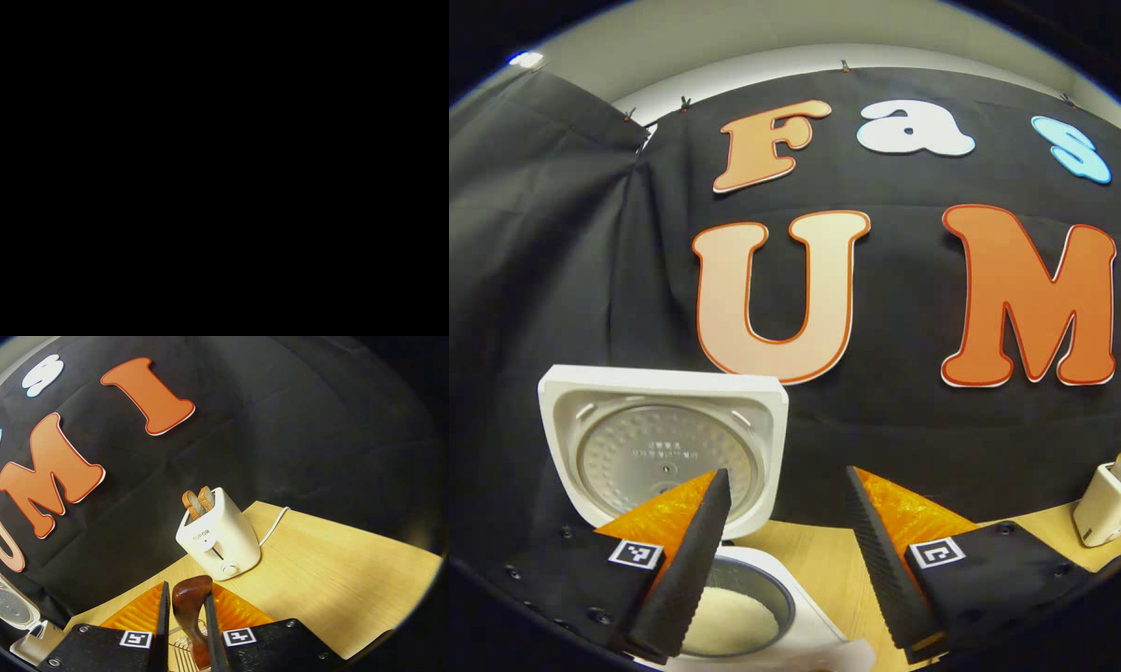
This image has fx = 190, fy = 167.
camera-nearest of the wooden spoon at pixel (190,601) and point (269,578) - The wooden spoon at pixel (190,601)
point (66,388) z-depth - 26.6cm
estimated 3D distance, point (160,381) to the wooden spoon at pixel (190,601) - 56.7cm
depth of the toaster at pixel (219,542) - 35.9cm
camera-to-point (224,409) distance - 48.8cm
